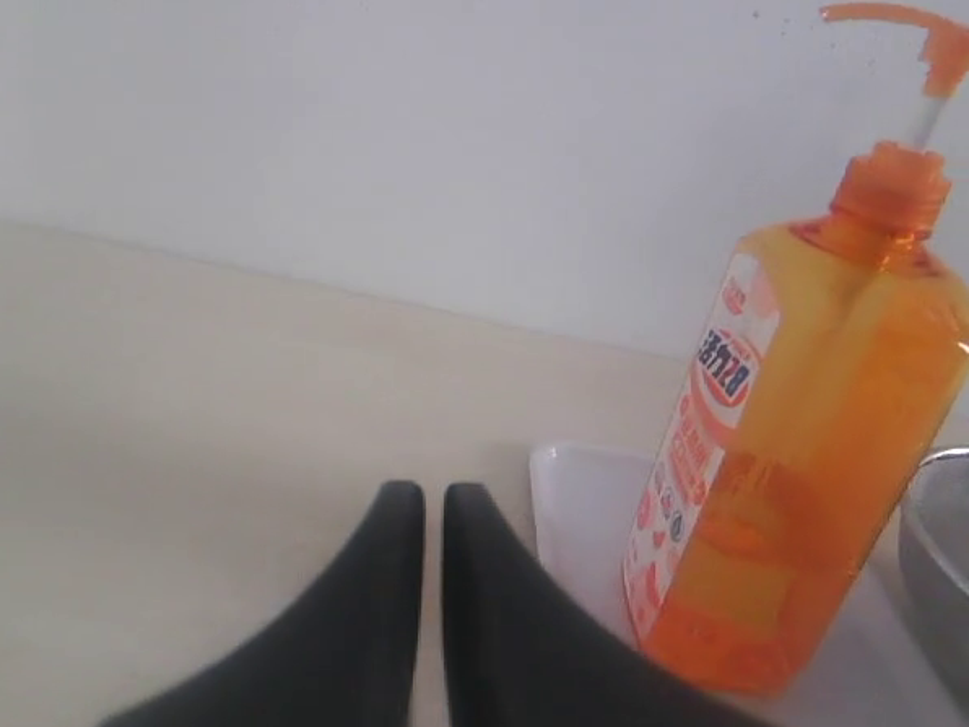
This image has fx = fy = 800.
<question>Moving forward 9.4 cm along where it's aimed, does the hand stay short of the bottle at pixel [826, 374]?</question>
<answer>yes</answer>
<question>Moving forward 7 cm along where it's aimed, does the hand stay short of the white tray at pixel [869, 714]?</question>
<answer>yes</answer>
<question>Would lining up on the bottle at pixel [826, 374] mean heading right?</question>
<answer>yes</answer>
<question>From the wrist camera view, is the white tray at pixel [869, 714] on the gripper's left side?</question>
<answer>no</answer>
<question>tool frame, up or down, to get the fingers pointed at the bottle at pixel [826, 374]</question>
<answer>down</answer>
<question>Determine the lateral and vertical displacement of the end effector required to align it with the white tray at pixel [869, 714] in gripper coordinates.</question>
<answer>18.9 cm to the right, 20.8 cm down</answer>
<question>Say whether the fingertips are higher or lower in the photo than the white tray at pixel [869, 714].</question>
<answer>higher</answer>
